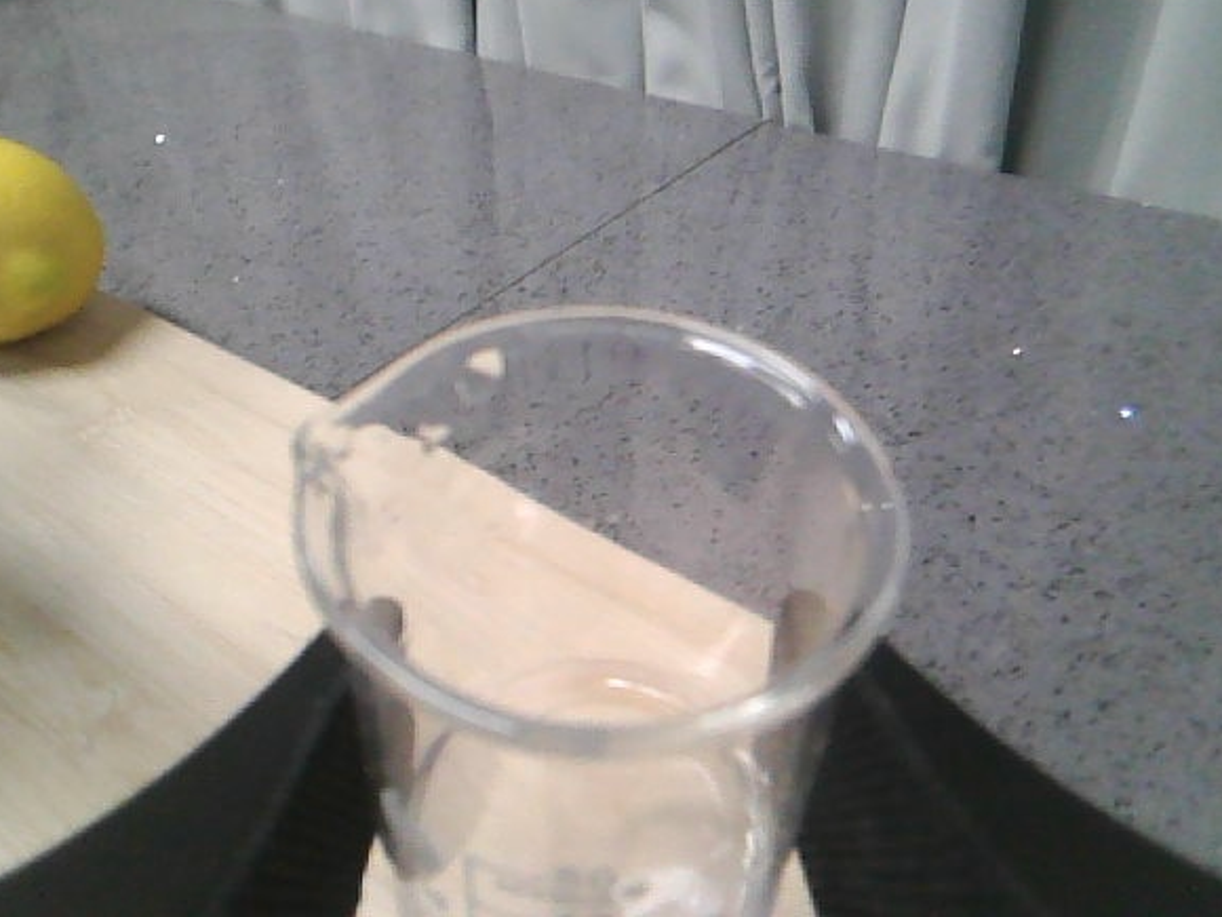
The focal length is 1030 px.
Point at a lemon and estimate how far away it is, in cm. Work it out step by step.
Position in the image: (9, 230)
Endpoints: (11, 142), (11, 340)
Apparent size = 340 - 142 = 198 px
Physical size: about 6.0 cm
Distance = focal length * physical size / apparent size = 1030 * 6.0 / 198 = 31.2 cm
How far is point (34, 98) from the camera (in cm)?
59.0
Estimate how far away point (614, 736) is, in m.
0.07
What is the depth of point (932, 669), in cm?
24.8
